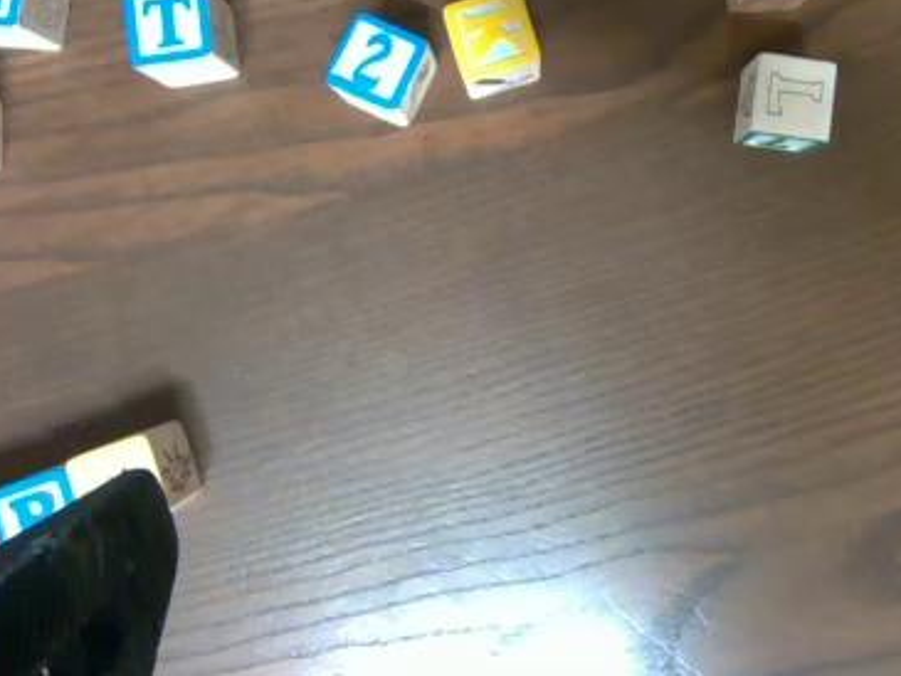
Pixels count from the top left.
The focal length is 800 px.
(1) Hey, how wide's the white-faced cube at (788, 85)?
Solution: about 3 cm
